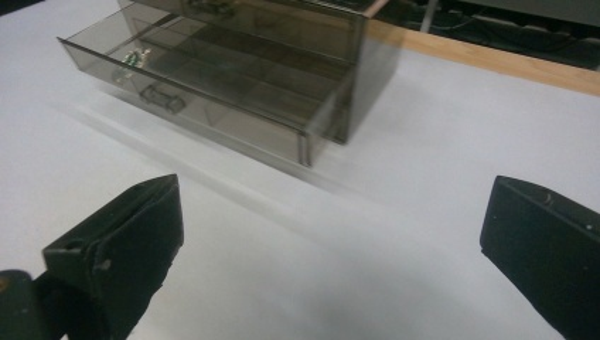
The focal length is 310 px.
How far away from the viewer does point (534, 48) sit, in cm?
153.5 cm

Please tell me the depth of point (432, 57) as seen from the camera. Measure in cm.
34.9 cm

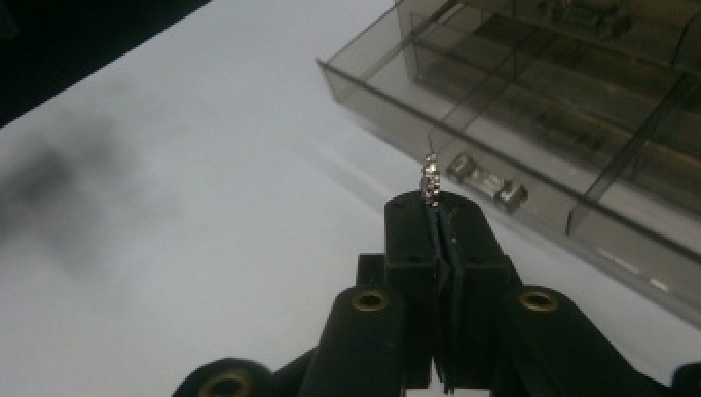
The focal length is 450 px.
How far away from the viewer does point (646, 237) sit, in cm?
13.7 cm

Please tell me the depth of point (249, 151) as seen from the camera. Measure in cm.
30.8 cm

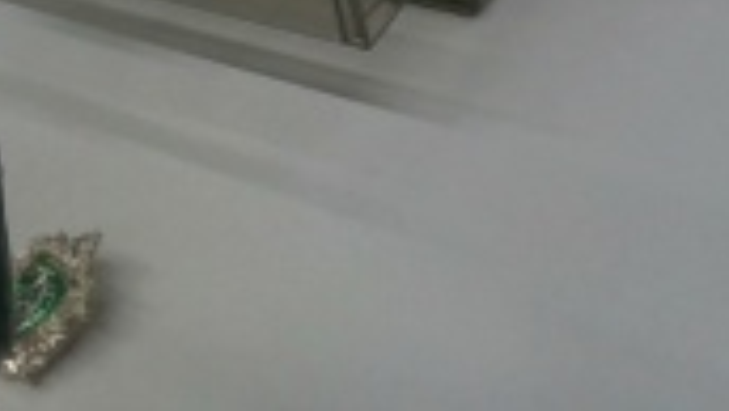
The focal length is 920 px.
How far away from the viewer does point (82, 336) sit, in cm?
22.9 cm

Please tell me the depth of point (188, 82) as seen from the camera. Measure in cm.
29.2 cm

